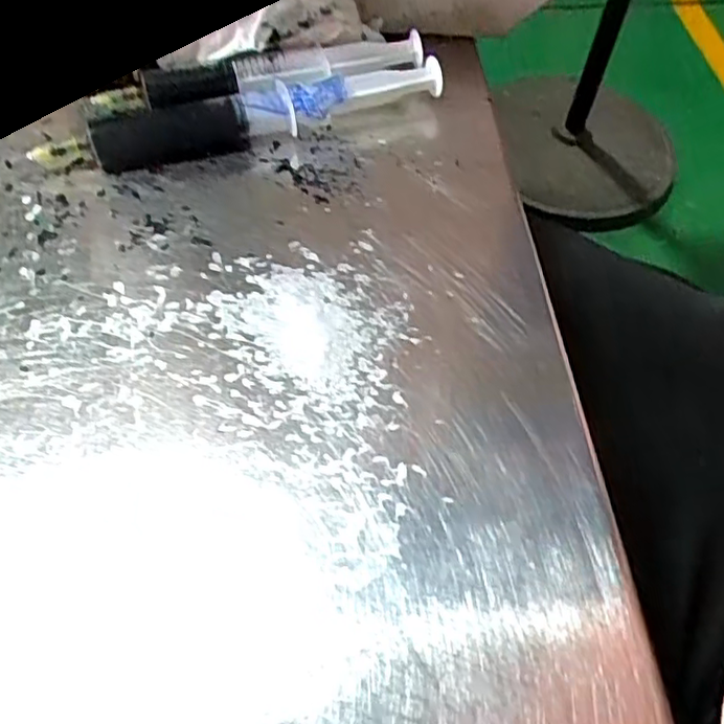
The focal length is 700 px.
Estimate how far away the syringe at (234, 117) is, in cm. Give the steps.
Edge pixels: (28, 159), (442, 71)
Physical span ≈ 17.3 cm
Span in the image = √((442 − 28)² + (159 − 71)²) = 423 px
Depth = focal length × physical span / span in the image = 700 × 17.3 / 423 = 28.6 cm
